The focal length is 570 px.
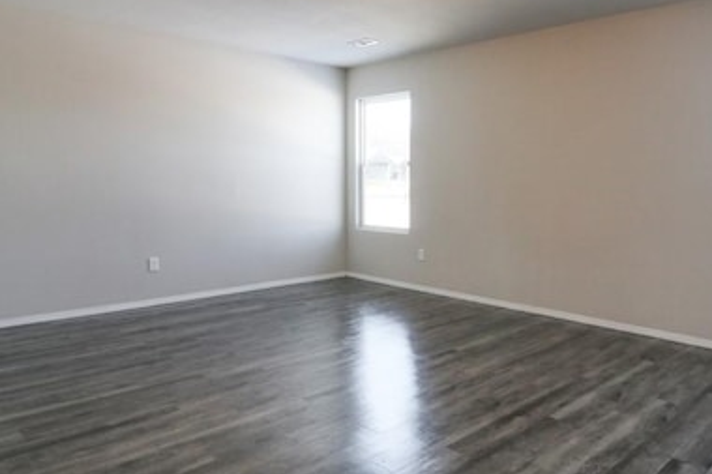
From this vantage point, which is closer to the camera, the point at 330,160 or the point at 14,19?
the point at 14,19

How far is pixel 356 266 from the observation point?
23.4ft

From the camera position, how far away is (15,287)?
16.9 feet

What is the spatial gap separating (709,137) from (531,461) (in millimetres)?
2815

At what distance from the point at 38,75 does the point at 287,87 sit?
232cm

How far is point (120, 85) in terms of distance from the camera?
5.51 meters

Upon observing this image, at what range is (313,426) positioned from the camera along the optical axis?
2883mm

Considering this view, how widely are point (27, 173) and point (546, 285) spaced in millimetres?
4447

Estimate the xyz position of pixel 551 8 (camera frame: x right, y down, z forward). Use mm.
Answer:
(1514, -1759, 4201)

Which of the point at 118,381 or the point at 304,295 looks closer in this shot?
the point at 118,381

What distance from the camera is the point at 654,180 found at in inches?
161

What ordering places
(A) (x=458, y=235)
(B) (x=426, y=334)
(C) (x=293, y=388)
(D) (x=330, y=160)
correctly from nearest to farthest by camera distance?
(C) (x=293, y=388)
(B) (x=426, y=334)
(A) (x=458, y=235)
(D) (x=330, y=160)

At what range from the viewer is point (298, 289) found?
6446mm

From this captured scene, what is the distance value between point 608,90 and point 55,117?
4.57 m

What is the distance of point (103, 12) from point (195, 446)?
3797 millimetres

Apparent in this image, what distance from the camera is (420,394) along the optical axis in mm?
3210

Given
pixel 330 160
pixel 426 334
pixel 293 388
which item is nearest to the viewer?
pixel 293 388

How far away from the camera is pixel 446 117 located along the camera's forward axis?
19.0ft

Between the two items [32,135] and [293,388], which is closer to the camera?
[293,388]

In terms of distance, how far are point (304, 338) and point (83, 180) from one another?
2.49 meters

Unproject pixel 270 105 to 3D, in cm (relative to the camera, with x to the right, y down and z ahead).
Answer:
(-87, -142, 643)

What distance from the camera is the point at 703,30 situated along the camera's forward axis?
12.3 ft

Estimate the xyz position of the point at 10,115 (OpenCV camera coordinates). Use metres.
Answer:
(-2.67, -0.96, 5.04)
